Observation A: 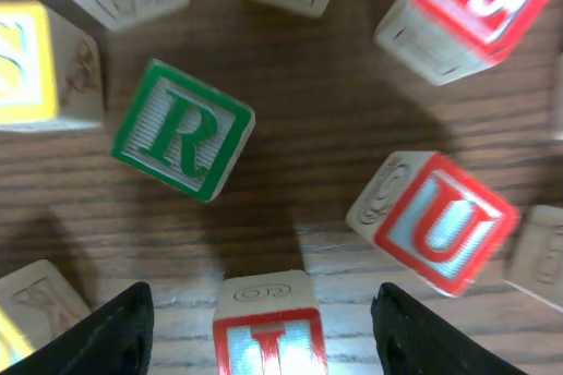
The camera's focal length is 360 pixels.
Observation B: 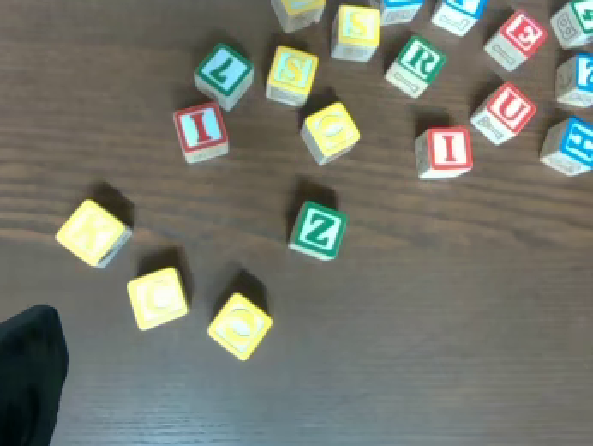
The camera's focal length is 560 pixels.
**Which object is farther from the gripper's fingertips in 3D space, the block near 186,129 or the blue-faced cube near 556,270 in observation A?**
blue-faced cube

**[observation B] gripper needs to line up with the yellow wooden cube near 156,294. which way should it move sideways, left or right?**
left

